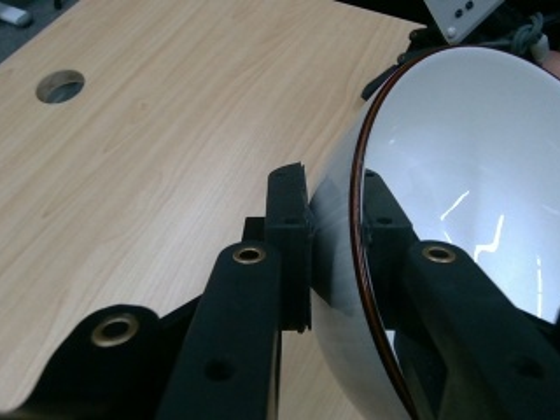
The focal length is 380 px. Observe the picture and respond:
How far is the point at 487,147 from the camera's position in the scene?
168mm

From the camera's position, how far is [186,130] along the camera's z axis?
36.5 cm

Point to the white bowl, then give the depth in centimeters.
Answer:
(504,202), 17.4 centimeters

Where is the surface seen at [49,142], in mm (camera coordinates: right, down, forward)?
(-218, -64, 369)

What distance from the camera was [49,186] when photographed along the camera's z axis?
0.34 metres

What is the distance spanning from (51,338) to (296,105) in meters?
0.28

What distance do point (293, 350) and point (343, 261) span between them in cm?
19.4

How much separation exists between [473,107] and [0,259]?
0.35m

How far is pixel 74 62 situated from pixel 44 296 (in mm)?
266

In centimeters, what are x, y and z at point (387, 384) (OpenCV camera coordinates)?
(2.2, 3.6, 7.7)

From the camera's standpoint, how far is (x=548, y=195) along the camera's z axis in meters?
0.17

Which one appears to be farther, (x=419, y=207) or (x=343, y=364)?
(x=419, y=207)

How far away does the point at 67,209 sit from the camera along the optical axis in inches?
13.00

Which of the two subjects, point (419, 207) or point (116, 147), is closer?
point (419, 207)

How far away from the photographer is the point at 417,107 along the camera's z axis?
0.498 ft

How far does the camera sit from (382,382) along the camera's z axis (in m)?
0.08

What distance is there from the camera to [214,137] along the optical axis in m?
0.36

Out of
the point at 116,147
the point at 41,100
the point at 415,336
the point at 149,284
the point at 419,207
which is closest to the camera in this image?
the point at 415,336
